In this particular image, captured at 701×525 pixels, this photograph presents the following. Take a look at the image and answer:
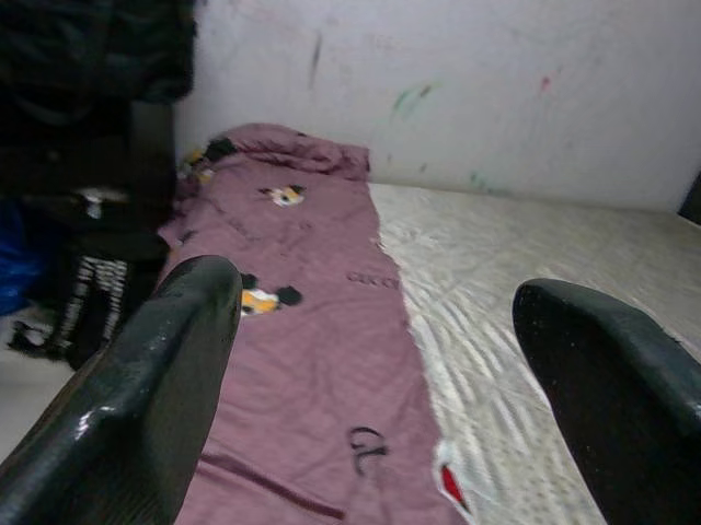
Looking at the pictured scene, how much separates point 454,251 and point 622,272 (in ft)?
1.50

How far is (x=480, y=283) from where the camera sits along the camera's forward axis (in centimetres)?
97.8

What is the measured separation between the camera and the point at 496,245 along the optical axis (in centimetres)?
118.7

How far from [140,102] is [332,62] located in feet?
1.87

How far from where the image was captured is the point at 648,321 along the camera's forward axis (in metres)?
0.07

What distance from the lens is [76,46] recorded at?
858mm

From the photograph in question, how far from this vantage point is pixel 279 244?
0.95 meters

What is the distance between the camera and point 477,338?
799 mm

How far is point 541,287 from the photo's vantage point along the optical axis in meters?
0.09

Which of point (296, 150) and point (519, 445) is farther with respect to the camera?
point (296, 150)

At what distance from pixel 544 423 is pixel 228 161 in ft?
3.46

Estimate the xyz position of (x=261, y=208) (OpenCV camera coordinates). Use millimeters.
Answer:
(-223, -127, 1077)

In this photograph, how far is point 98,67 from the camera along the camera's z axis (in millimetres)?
874

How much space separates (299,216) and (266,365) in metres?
0.51

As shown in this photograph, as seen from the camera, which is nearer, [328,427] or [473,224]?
[328,427]

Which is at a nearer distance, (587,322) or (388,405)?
(587,322)

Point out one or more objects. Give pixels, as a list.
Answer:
- white wall (461, 89)

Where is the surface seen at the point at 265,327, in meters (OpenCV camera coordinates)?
(-0.140, 0.107, 0.713)
